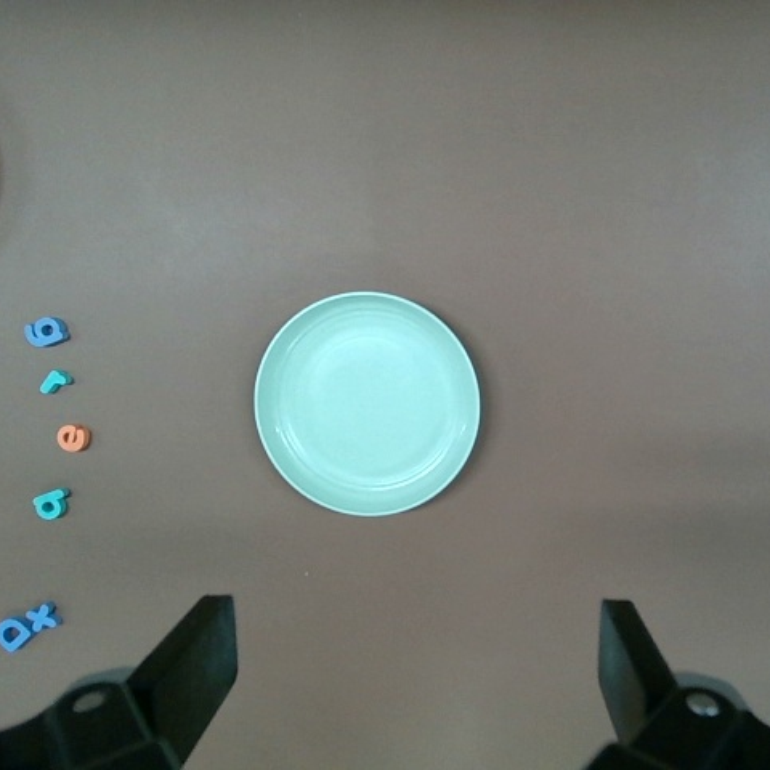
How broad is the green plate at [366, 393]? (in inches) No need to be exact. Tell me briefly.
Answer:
The width across the green plate at [366, 393] works out to 8 inches.
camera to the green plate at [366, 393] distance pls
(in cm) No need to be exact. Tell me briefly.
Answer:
The green plate at [366, 393] lies at roughly 56 centimeters from the camera.
